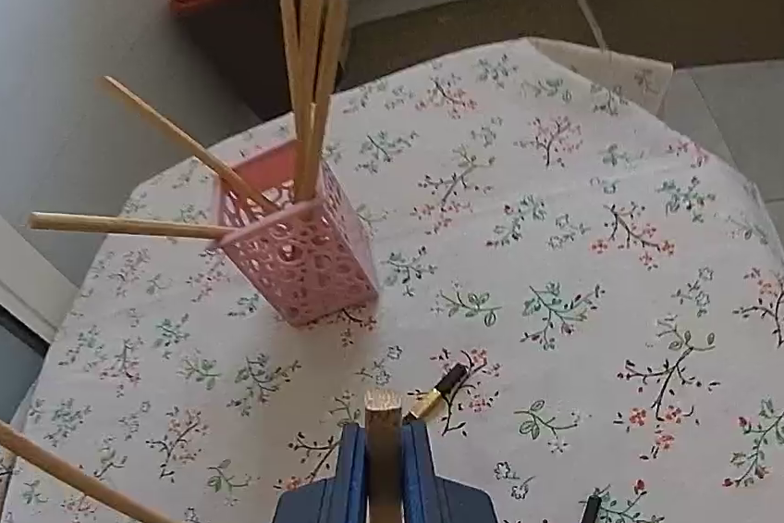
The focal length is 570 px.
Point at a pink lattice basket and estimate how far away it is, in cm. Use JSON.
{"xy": [304, 256], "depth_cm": 34.7}
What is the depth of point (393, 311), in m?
0.376
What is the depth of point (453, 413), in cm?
31.9
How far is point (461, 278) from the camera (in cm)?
37.2
